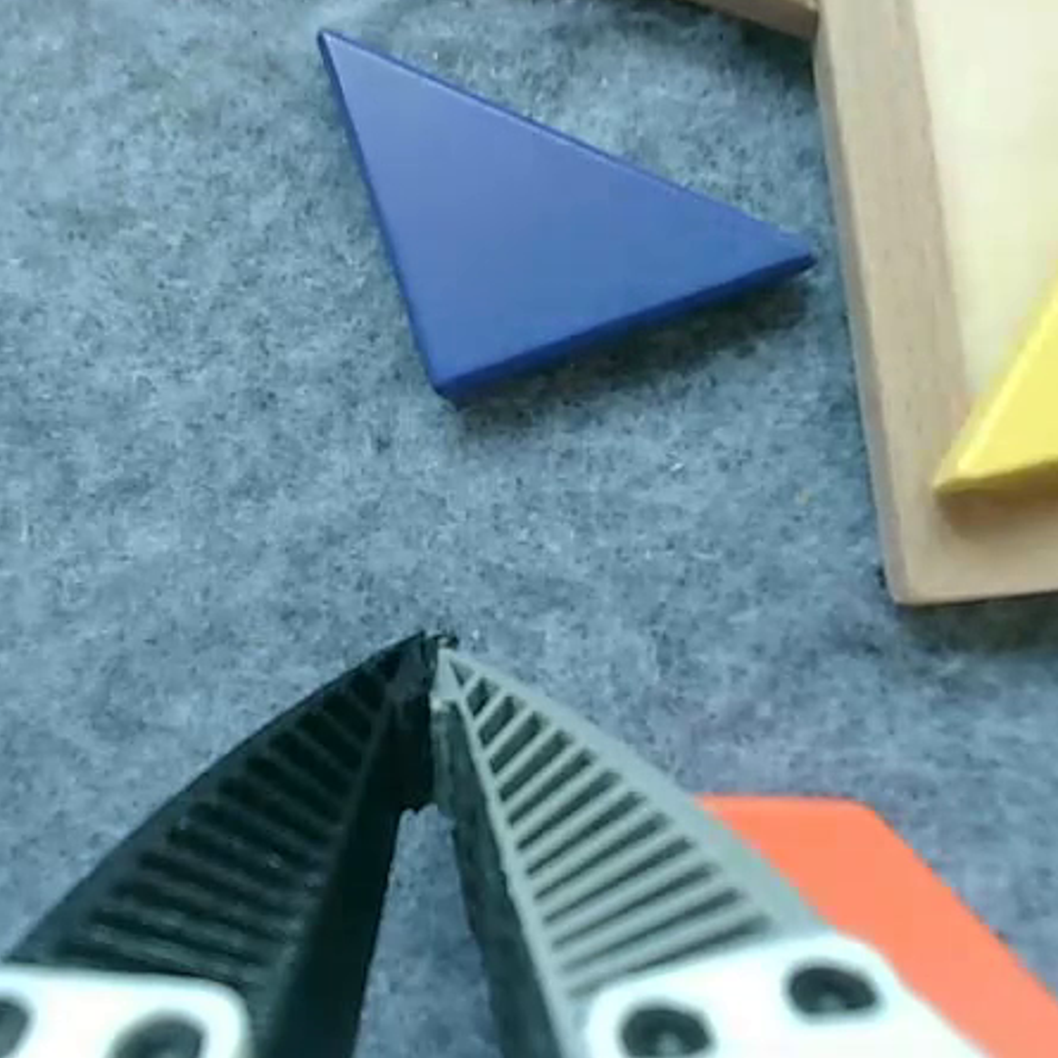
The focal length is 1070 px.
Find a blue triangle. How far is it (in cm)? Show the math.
Location: (533, 234)
Endpoints: (456, 395), (570, 139)
Apparent span = √((570 - 456)² + (395 - 139)²) = 280 px
True span ≈ 3.2 cm
Depth = focal length × true span / apparent span = 1070 × 3.2 / 280 = 12.2 cm
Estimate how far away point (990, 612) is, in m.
0.125
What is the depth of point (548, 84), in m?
0.135
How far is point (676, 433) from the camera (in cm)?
13.0
